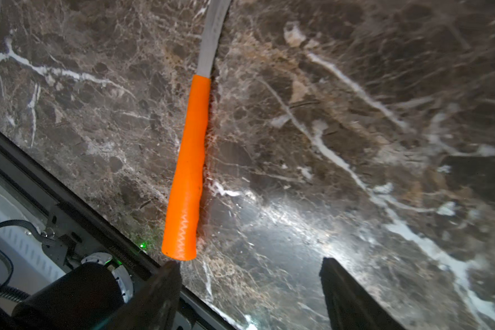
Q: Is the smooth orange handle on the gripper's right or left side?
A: left
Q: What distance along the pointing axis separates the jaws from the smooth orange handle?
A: ~6 centimeters
